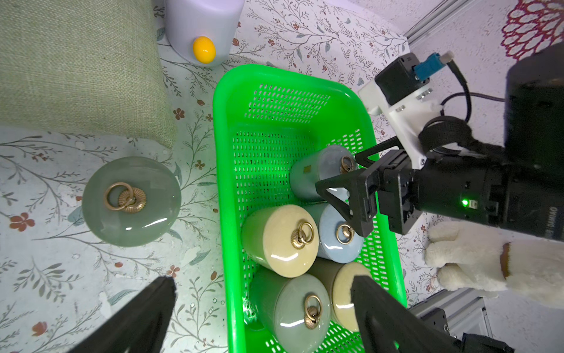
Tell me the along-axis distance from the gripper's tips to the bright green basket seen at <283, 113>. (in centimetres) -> 27.9cm
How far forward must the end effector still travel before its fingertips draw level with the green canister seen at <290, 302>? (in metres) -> 0.073m
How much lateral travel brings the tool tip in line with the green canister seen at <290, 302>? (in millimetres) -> right: 23mm
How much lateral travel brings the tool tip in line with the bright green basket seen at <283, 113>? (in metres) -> right: 0.022m
